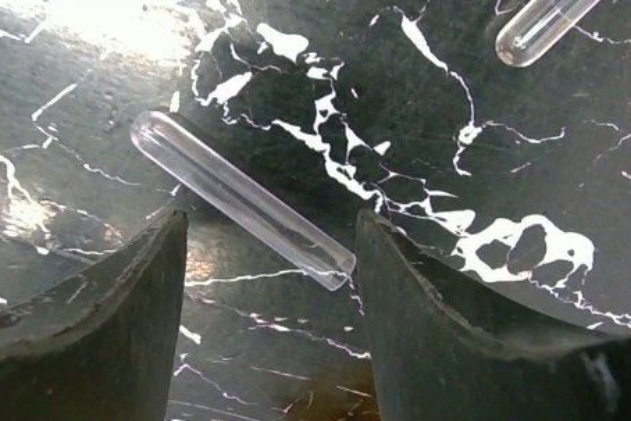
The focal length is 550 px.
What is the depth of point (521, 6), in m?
0.150
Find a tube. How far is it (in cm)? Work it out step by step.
Pixel: (263, 214)
Opposite edges: (135, 120), (347, 277)
Span in pixels = √((347 − 135)² + (277 − 120)²) = 264 px
Physical span ≈ 8.2 cm
Depth = focal length × physical span / span in pixels = 550 × 8.2 / 264 = 17.1 cm
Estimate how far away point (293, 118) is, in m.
0.159
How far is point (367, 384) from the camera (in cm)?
18.4
